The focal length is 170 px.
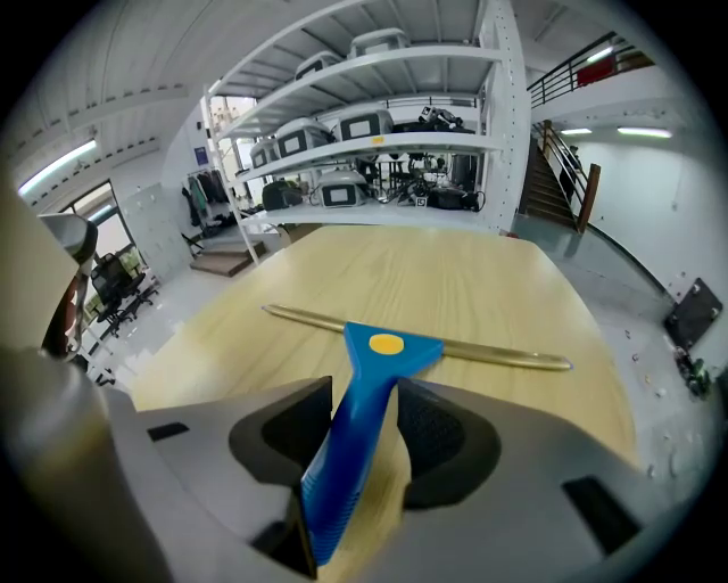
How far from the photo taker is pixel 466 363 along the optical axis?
129 millimetres

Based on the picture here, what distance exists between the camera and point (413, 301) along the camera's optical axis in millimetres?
199

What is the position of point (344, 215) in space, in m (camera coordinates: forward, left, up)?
(0.996, 0.119, 0.505)

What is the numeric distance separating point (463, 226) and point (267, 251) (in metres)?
2.475

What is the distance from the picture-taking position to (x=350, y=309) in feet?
0.662

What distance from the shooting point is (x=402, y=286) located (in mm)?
224

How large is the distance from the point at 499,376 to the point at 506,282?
155mm

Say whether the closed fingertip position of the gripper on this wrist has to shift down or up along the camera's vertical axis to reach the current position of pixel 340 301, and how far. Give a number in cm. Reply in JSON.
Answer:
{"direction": "up", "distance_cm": 4.8}

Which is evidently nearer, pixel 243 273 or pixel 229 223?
pixel 243 273

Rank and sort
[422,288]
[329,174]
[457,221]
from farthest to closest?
[329,174], [457,221], [422,288]

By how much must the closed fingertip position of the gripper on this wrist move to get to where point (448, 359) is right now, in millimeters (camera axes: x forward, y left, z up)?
(29, -81, 0)

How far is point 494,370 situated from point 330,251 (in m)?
0.331

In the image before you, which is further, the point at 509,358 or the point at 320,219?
the point at 320,219

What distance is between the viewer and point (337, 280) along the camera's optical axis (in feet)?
0.833

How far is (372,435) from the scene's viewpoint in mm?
83

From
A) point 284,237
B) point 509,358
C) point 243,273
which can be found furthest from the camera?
point 243,273

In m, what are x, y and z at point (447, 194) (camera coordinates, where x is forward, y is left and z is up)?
(0.918, -0.526, 0.647)

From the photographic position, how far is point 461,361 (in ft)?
0.431

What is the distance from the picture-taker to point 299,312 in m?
0.200

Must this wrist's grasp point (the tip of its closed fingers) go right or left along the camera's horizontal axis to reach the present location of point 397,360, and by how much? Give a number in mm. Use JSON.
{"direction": "right", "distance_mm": 30}

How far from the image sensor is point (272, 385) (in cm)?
13.5

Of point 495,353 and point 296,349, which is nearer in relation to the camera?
point 495,353

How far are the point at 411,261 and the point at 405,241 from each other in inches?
3.39

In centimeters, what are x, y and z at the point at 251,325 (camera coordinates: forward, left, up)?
(20.0, 14.5, -3.6)

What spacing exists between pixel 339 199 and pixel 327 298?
3.643 feet

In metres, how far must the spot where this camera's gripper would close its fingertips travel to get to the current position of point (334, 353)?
0.053

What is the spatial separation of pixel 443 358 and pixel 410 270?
0.149m
